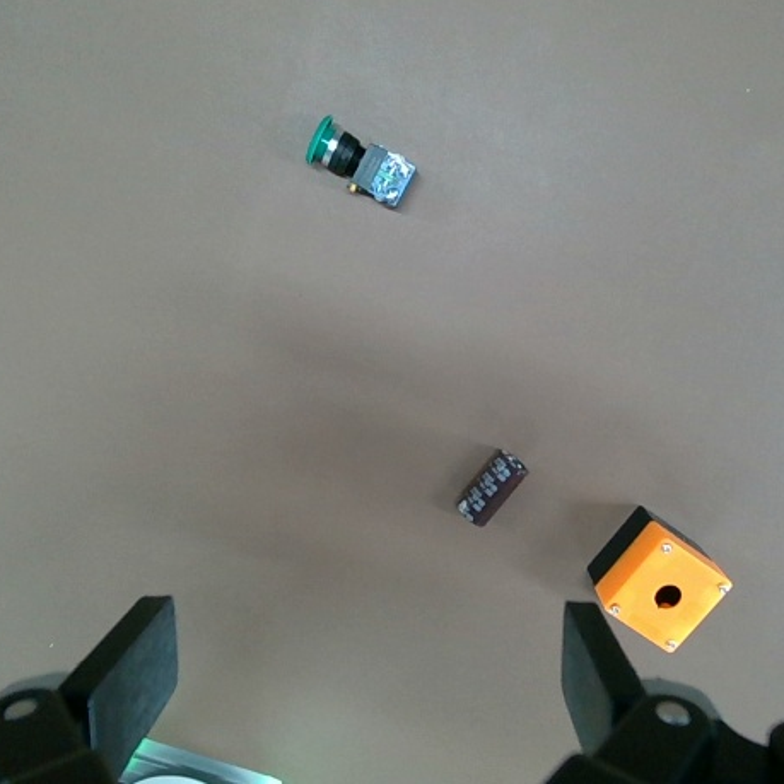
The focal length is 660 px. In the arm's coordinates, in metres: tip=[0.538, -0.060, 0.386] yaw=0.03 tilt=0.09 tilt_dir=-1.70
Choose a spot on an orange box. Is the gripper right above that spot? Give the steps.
Orange box: at (651, 574)
Spot straight below the gripper: (407, 354)
Gap right in the image ≈ 0.190 m
Gap up in the image ≈ -0.168 m
Image right, in the arm's axes = (cos(yaw), sin(yaw)) = (cos(0.03), sin(0.03)) = (1.000, 0.030)
Image up, in the arm's axes = (-sin(yaw), cos(yaw)) = (-0.030, 1.000)
Move = gap right · image right + gap up · image up = 0.190 · (1.000, 0.030) + (-0.168) · (-0.030, 1.000) = (0.195, -0.162) m
New position = tip + move = (0.538, -0.060) + (0.195, -0.162) = (0.733, -0.222) m
Length of the move = √(0.195² + (-0.162)²) = 0.254 m
Lined up (within 0.02 m)? 0.254 ≥ 0.02, so no
